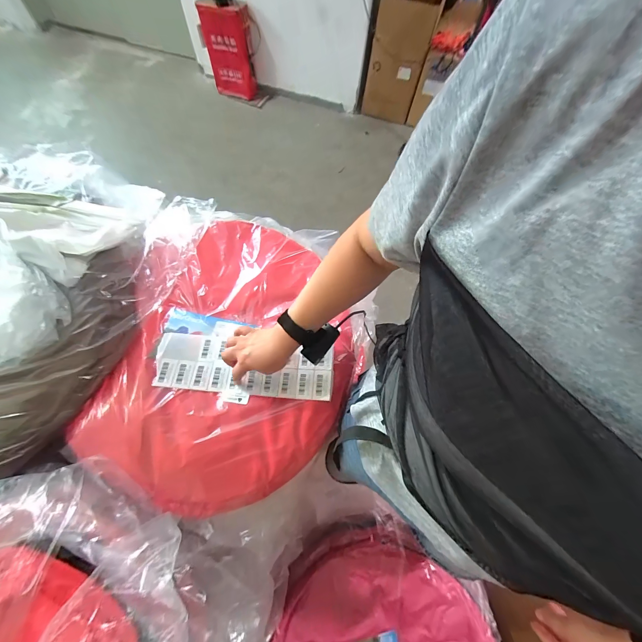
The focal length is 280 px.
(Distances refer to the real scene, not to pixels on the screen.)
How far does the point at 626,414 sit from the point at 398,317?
1.752ft

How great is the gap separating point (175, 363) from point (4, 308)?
0.862ft

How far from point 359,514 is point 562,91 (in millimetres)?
963

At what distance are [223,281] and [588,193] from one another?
0.572m

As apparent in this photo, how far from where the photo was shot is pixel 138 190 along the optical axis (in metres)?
0.783

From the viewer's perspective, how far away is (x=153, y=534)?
404 millimetres

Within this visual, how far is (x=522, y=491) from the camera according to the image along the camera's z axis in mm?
169

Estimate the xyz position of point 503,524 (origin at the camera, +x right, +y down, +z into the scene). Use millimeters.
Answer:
(131, 146, 207)

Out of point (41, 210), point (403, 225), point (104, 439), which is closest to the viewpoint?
point (403, 225)

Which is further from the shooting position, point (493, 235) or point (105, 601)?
point (105, 601)

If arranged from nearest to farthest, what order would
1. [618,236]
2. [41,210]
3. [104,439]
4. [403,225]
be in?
[618,236], [403,225], [104,439], [41,210]

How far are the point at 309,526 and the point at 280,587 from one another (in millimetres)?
301

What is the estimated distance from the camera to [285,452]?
1.537ft

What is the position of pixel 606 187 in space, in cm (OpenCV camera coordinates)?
(12.0, -5.7, 12.0)

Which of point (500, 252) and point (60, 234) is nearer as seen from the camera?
point (500, 252)

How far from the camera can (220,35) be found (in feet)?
5.528

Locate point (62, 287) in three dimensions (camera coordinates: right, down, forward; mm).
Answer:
(-451, -58, 484)

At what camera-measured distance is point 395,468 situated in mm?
330

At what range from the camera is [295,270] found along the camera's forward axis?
0.596 meters

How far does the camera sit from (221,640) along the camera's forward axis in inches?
15.74

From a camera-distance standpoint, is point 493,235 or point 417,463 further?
point 417,463

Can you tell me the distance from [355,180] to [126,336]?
77.78 inches

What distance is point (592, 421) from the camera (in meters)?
0.131
